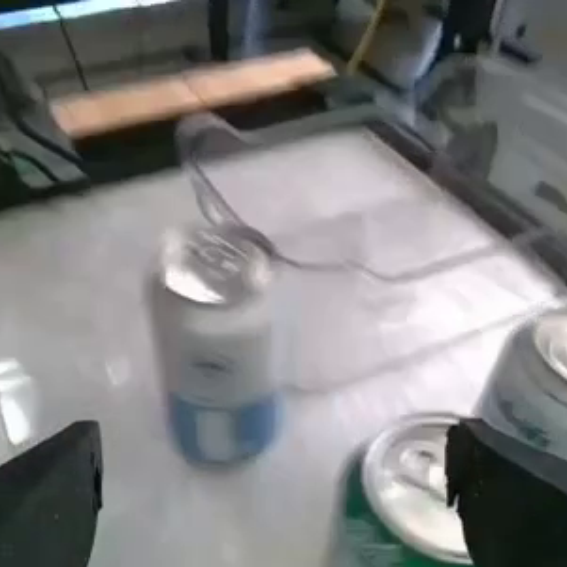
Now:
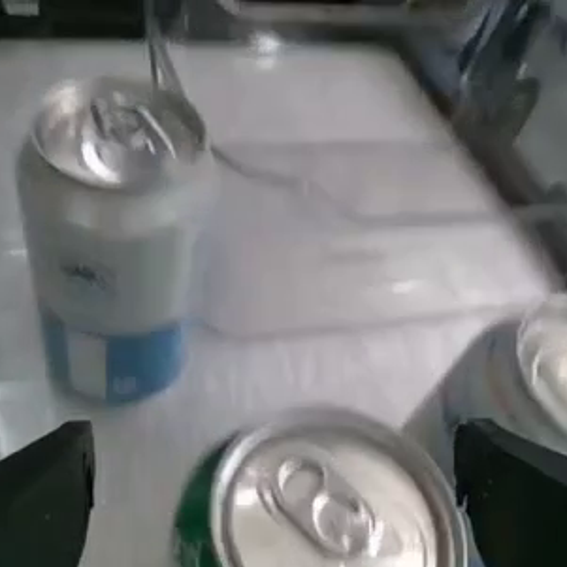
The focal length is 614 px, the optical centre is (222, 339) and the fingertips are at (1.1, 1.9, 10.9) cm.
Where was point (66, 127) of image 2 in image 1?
[176, 264]
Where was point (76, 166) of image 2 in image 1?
[192, 291]
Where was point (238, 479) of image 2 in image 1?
[383, 473]
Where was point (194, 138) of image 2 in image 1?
[267, 254]
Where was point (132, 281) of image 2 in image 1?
[244, 366]
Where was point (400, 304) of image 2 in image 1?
[436, 333]
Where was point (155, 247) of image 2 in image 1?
[257, 339]
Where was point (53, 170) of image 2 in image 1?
[180, 298]
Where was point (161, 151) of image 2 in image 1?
[244, 269]
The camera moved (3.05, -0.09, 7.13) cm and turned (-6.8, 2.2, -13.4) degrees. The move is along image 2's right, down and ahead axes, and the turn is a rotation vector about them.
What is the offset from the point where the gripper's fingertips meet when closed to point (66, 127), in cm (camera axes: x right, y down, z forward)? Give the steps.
Same point in image 1: (176, 264)
Lens distortion: small
Corrected for the turn = (176, 264) rotated by (6.8, -2.2, 13.4) degrees = (179, 177)
Disparity in x = 179 − 66 = 113 px
Pixels from centre = 179 − 222 = -43 px
Depth = (focal length × move right − pixels from centre × move ahead) ÷ disparity = (614 × 3.05 − (-43) × 7.13) ÷ 113 = (1872.7 − (-306.59)) ÷ 113 = 2179.29 ÷ 113 = 19.3 cm
Right of the camera = (x − centre x) × depth ÷ focal length = (66 − 222) × 19.3 ÷ 614 = -4.9 cm
Down from the camera = (y − centre y) × depth ÷ focal length = (127 − 339) × 19.3 ÷ 614 = -6.7 cm
Offset = (right, down, depth) − fingertips = (-4.9, -6.7, 19.3) − (1.1, 1.9, 10.9) = (-6.0, -8.6, 8.4) cm
Is that point where the fingertips would close? no
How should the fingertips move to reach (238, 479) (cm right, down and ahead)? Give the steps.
Same point in image 1: (383, 473)
Lens distortion: small
Corrected for the turn = (383, 473) rotated by (6.8, -2.2, 13.4) degrees = (329, 428)
Disparity in x = 329 − 238 = 91 px
Pixels from centre = 329 − 222 = 107 px
Depth = (focal length × move right − pixels from centre × move ahead) ÷ disparity = (614 × 3.05 − 107 × 7.13) ÷ 91 = (1872.7 − 762.91) ÷ 91 = 1109.79 ÷ 91 = 12.2 cm
Right of the camera = (x − centre x) × depth ÷ focal length = (238 − 222) × 12.2 ÷ 614 = 0.3 cm
Down from the camera = (y − centre y) × depth ÷ focal length = (479 − 339) × 12.2 ÷ 614 = 2.8 cm
Offset = (right, down, depth) − fingertips = (0.3, 2.8, 12.2) − (1.1, 1.9, 10.9) = (-0.8, 0.9, 1.3) cm
Is that point where the fingertips would close? maybe
